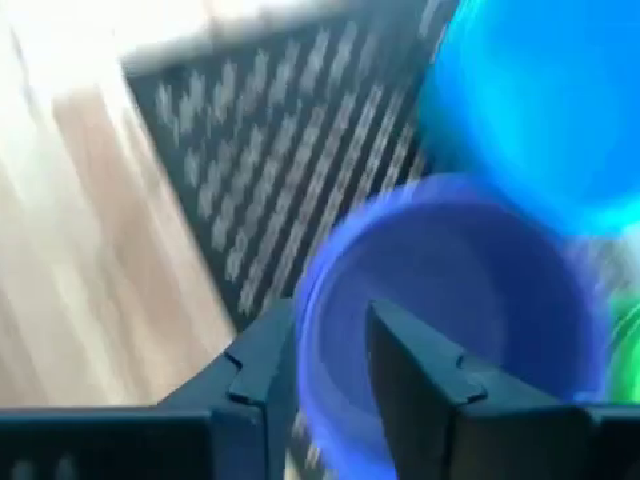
Question: the point at (292, 170) further than 0.1 meters from cam
Answer: yes

Question: Tell me the distance from the camera to the point at (291, 219). [metres] Reply in plain English.
Answer: Relative to the camera, the point at (291, 219) sits at a depth of 0.279 meters.

Question: Is the point at (407, 126) out past 0.59 meters from the camera?
Answer: no

Question: Tell me the distance from the viewpoint to the point at (616, 271). [metres] Reply in plain English.
Answer: The point at (616, 271) appears at a camera distance of 0.323 meters.

Question: From where this photo was taken, how far away is the point at (24, 222)? [metres] Reply in plain English.
Answer: Measured from the camera, the point at (24, 222) is 0.291 meters away.

